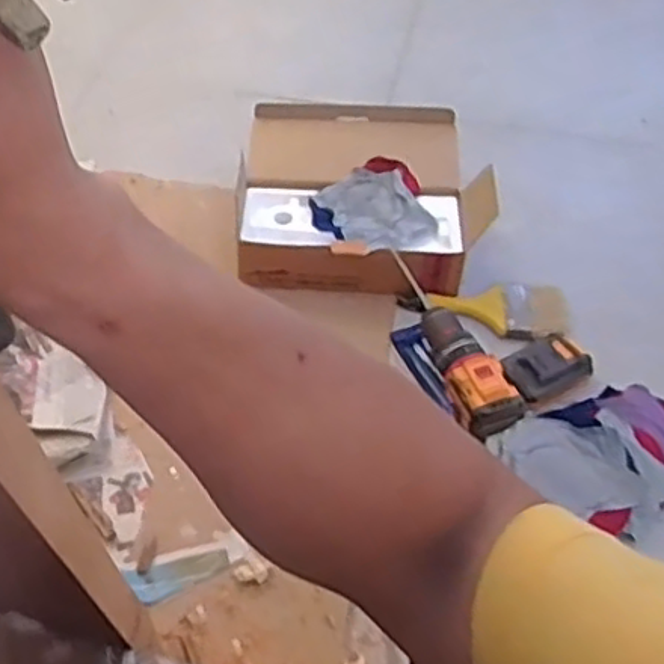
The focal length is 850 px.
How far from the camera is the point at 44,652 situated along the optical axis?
954mm

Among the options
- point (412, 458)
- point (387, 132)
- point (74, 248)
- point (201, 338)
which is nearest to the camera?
point (74, 248)

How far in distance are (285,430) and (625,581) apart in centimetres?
12.3

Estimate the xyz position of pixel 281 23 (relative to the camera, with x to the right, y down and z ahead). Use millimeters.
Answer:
(-115, -710, 1902)

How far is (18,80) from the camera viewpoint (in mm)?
206

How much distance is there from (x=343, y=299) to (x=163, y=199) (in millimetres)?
360

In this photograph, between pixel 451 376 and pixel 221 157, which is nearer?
pixel 451 376

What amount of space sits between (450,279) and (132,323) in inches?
41.18

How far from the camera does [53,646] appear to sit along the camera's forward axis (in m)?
0.958

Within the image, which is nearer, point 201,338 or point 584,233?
point 201,338

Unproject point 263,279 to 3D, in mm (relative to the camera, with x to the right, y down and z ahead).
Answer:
(-108, -82, 1314)

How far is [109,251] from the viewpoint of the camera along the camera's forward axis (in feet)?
0.822

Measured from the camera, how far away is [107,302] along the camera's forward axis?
254mm

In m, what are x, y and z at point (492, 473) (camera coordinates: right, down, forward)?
(0.064, 0.056, 0.378)

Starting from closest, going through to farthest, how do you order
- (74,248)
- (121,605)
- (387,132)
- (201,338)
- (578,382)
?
(74,248) < (201,338) < (121,605) < (578,382) < (387,132)

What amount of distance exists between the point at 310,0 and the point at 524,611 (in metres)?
1.909

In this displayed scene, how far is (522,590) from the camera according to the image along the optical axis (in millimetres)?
323

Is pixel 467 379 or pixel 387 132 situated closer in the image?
pixel 467 379

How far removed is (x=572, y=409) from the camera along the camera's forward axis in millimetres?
1132

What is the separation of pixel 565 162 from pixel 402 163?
0.320 m

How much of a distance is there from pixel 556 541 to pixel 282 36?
167.9 centimetres

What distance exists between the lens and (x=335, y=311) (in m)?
1.284

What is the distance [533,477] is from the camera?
1132mm
